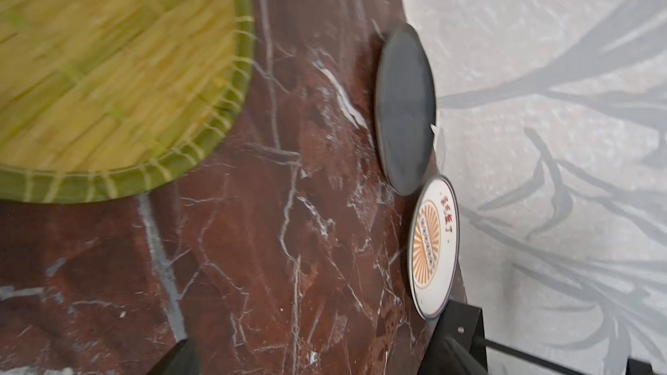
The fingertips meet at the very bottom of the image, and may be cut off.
Question: Could you tell me how far to the left or right the yellow woven plate at column 70, row 38 is from the fingers (cm)? No need to be exact.
Answer: left: 11 cm

Question: Measure how far the matte black plate at column 405, row 110 is from the gripper's fingertips. Measure in cm. No need to be exact.
Answer: 35 cm

Question: Which way must you shift to be aligned with the white dark-rimmed plate at column 432, row 251: left or right?
Answer: right

Question: Vertical misalignment, gripper frame, to the yellow woven plate at column 70, row 38: how much and which way (cm)? No need to be exact.
Answer: up: 8 cm

Question: How far forward until the jaws are level with the white dark-rimmed plate at column 432, row 251 (cm)? No need to be exact.
Answer: 33 cm

Question: What's the forward offset of the yellow woven plate at column 70, row 38 from the fingertips along the tool axis (cm)? No need to be exact.
Answer: 9 cm

